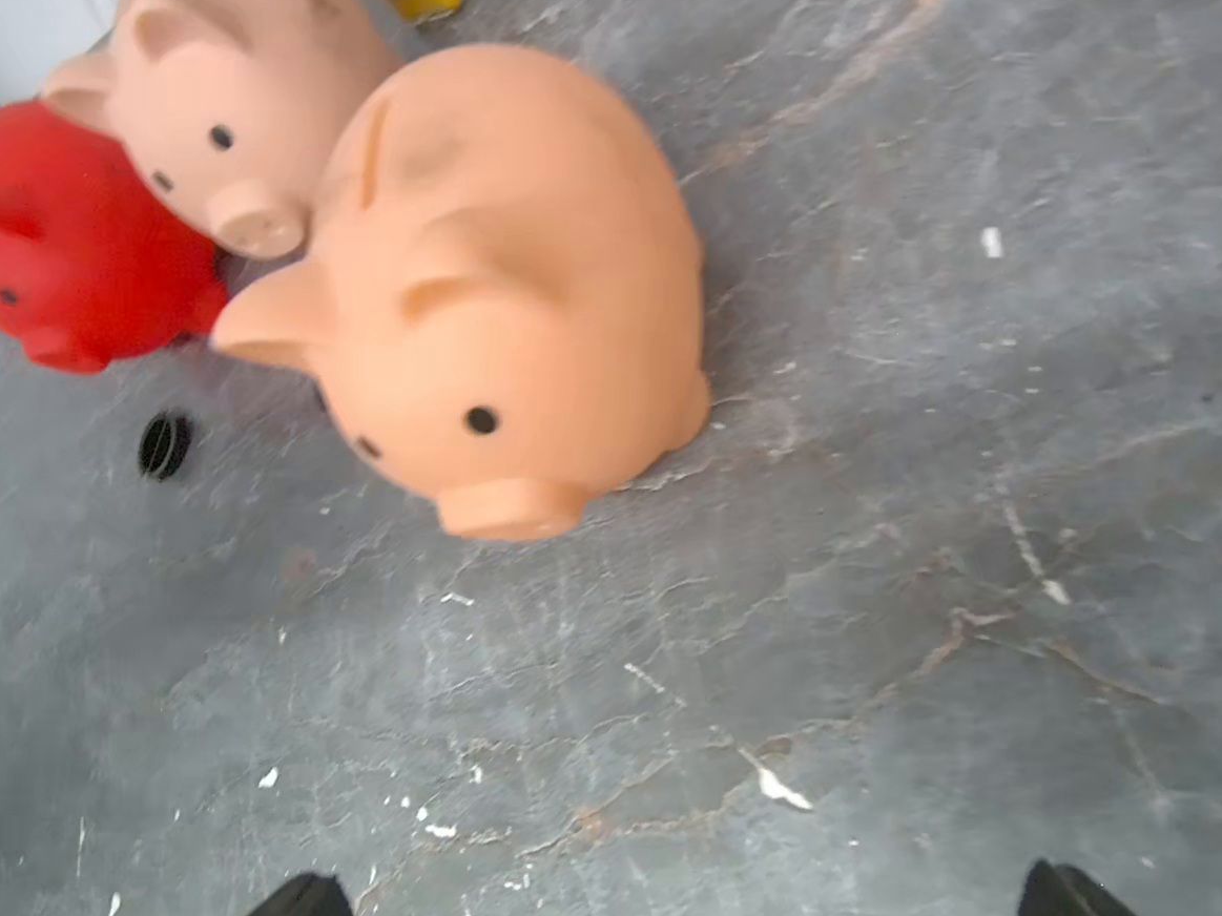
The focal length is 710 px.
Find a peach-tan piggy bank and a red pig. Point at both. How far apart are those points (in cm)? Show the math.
Peach-tan piggy bank: pixel (491, 302), depth ≈ 14.7 cm
Red pig: pixel (64, 253), depth ≈ 31.4 cm
Gap across the image ≈ 24.5 cm
Depth gap = 31.4 - 14.7 = 16.7 cm
Distance = sqrt(gap across the image^2 + depth gap^2) = sqrt(24.5^2 + 16.7^2) = 29.7 cm
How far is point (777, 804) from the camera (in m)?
0.191
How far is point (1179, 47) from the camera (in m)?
0.181
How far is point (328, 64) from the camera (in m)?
0.269
